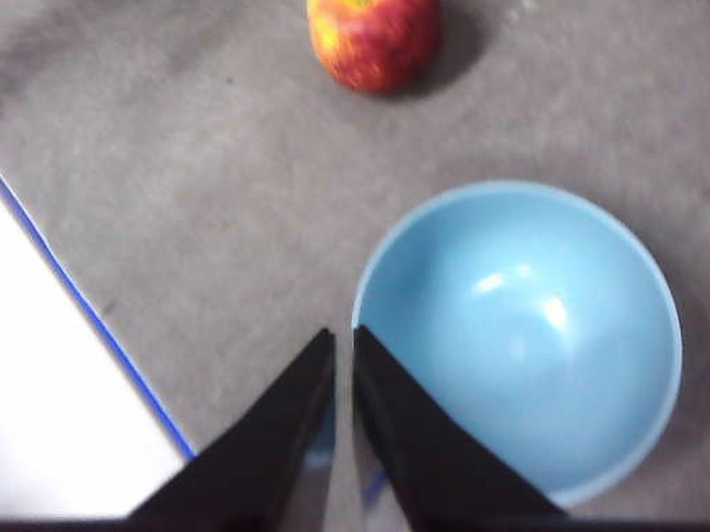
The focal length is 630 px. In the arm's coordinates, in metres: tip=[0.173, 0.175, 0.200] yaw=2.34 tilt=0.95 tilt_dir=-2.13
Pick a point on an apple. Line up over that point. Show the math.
Apple: pixel (375, 6)
Going straight down, the gripper lands at: (473, 471)
Error right in the image ≈ -0.018 m
Error up in the image ≈ 0.210 m
Image right, in the arm's axes = (cos(yaw), sin(yaw)) = (cos(2.34), sin(2.34)) = (-0.696, 0.718)
Image up, in the arm's axes = (-sin(yaw), cos(yaw)) = (-0.718, -0.696)
Move = error right × image right + error up × image up = -0.018 × (-0.696, 0.718) + 0.210 × (-0.718, -0.696) = (-0.138, -0.159) m
New position = tip + move = (0.173, 0.175) + (-0.138, -0.159) = (0.035, 0.016) m
Distance to move = √((-0.138)² + (-0.159)²) = 0.211 m
Lined up already (within 0.02 m)? 0.211 ≥ 0.02, so no
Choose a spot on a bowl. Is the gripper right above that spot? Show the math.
Bowl: pixel (514, 295)
Going straight down, the gripper lands at: (473, 471)
Error right in the image ≈ 0.028 m
Error up in the image ≈ 0.073 m
Image right, in the arm's axes = (cos(yaw), sin(yaw)) = (cos(2.34), sin(2.34)) = (-0.696, 0.718)
Image up, in the arm's axes = (-sin(yaw), cos(yaw)) = (-0.718, -0.696)
Move = error right × image right + error up × image up = 0.028 × (-0.696, 0.718) + 0.073 × (-0.718, -0.696) = (-0.072, -0.031) m
New position = tip + move = (0.173, 0.175) + (-0.072, -0.031) = (0.101, 0.144) m
Distance to move = √((-0.072)² + (-0.031)²) = 0.078 m
Lined up (within 0.02 m)? 0.078 ≥ 0.02, so no
